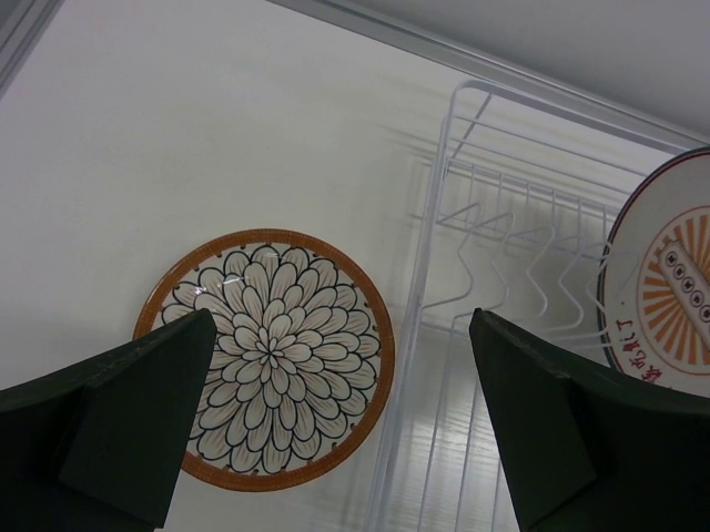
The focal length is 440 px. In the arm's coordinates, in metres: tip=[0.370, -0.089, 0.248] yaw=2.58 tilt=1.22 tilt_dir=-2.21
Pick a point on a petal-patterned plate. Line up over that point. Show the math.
Petal-patterned plate: pixel (300, 377)
Where the gripper would land: (290, 379)
Offset right in the picture ≈ 0.008 m
Offset up in the picture ≈ 0.002 m
Picture right, in the arm's axes = (cos(yaw), sin(yaw)) = (cos(2.58), sin(2.58)) = (-0.846, 0.533)
Picture up, in the arm's axes = (-sin(yaw), cos(yaw)) = (-0.533, -0.846)
Move = offset right * picture right + offset up * picture up = 0.008 * (-0.846, 0.533) + 0.002 * (-0.533, -0.846) = (-0.008, 0.003) m
New position = tip + move = (0.370, -0.089) + (-0.008, 0.003) = (0.362, -0.086) m
Distance to move = sqrt((-0.008)^2 + 0.003^2) = 0.009 m
Lined up before the move (within 0.02 m)? 0.009 < 0.02, so yes
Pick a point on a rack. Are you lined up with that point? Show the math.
Rack: pixel (534, 177)
Where the gripper would land: (290, 379)
Offset right in the picture ≈ 0.257 m
Offset up in the picture ≈ 0.221 m
Picture right, in the arm's axes = (cos(yaw), sin(yaw)) = (cos(2.58), sin(2.58)) = (-0.846, 0.533)
Picture up, in the arm's axes = (-sin(yaw), cos(yaw)) = (-0.533, -0.846)
Move = offset right * picture right + offset up * picture up = 0.257 * (-0.846, 0.533) + 0.221 * (-0.533, -0.846) = (-0.335, -0.050) m
New position = tip + move = (0.370, -0.089) + (-0.335, -0.050) = (0.035, -0.139) m
Distance to move = sqrt((-0.335)^2 + (-0.050)^2) = 0.339 m
Lined up (within 0.02 m)? 0.339 >= 0.02, so no
